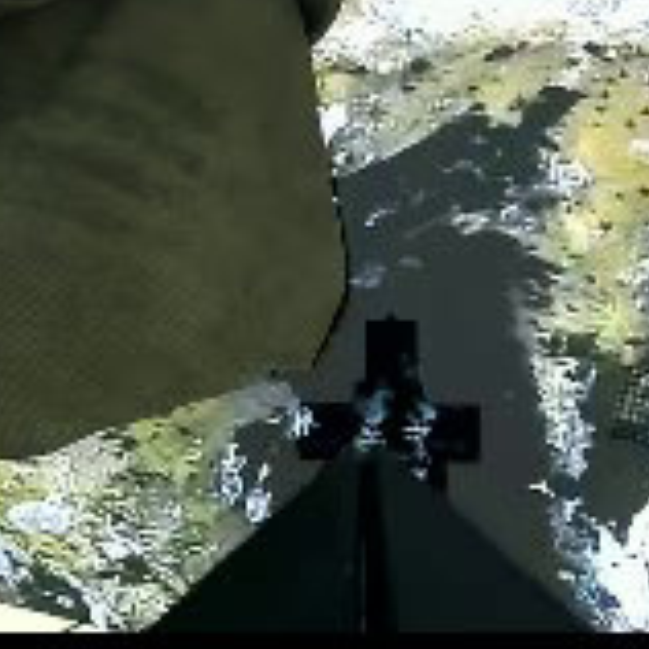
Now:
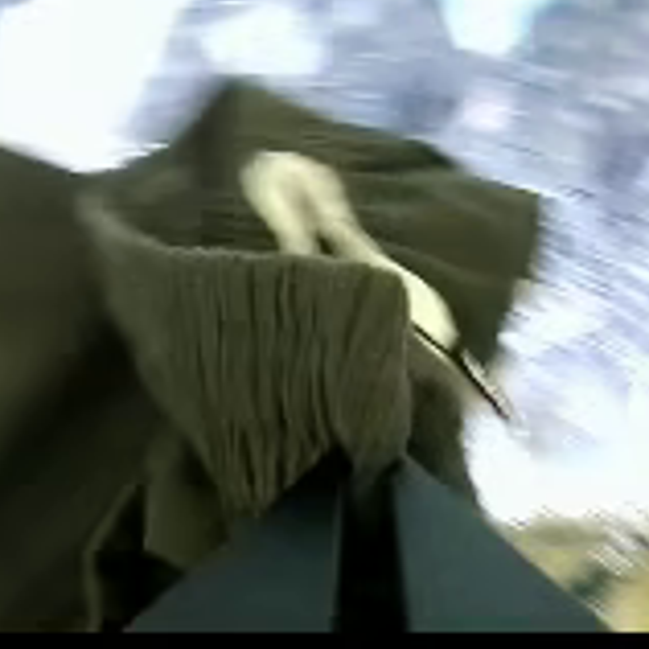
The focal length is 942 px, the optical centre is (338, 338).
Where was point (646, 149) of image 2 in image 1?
out of view
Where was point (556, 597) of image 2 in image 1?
on the gripper
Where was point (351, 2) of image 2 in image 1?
out of view
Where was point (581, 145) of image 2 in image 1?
out of view
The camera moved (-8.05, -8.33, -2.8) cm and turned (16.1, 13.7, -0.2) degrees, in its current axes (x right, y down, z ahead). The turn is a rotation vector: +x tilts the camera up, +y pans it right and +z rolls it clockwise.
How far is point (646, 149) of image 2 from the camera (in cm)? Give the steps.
In image 1: out of view, so can't triangulate
Depth ≈ 57.9 cm
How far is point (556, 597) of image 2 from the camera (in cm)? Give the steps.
In image 1: it moves with the camera, so can't triangulate
Depth ≈ 13.0 cm
